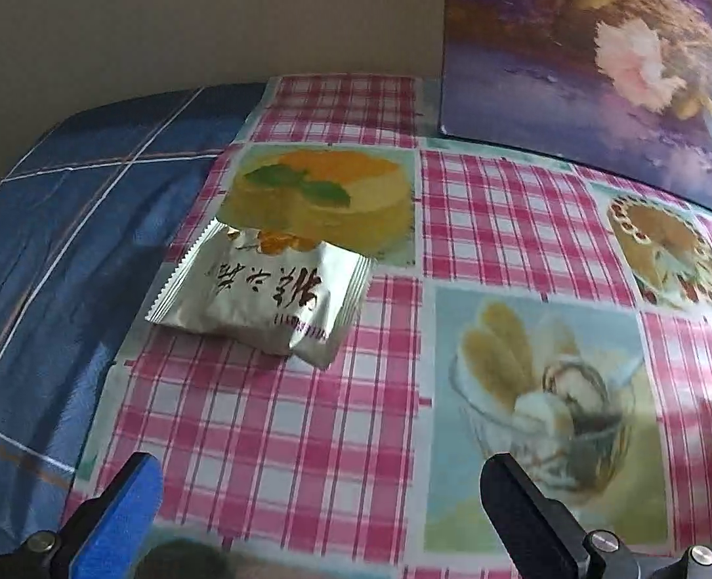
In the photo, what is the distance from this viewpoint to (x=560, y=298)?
18.4 centimetres

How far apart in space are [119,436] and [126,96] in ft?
1.354

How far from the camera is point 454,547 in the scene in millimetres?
114

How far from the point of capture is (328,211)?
22.2 cm

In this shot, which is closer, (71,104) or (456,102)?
(456,102)

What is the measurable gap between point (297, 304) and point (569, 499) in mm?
132

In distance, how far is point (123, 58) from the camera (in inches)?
13.59

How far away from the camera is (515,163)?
10.31 inches

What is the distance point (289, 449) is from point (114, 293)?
0.422ft

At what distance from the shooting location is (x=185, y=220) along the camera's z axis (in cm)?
22.1

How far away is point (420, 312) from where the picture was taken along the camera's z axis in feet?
0.581

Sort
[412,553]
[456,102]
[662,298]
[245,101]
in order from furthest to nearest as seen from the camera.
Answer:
[245,101] → [456,102] → [662,298] → [412,553]

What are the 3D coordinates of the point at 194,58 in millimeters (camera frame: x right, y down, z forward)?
(-160, -251, 351)

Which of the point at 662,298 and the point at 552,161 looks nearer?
the point at 662,298

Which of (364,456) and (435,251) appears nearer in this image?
(364,456)

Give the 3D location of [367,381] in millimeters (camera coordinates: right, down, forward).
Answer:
(5, 36, 156)

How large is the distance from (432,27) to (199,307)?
325mm

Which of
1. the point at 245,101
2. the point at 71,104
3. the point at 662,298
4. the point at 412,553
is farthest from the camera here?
the point at 71,104

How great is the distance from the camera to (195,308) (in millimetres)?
161

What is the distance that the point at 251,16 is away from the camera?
321mm

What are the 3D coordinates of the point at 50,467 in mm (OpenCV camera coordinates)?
(-132, 73, 124)

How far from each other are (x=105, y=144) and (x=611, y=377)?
41.2 cm

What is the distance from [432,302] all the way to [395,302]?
1.7 centimetres
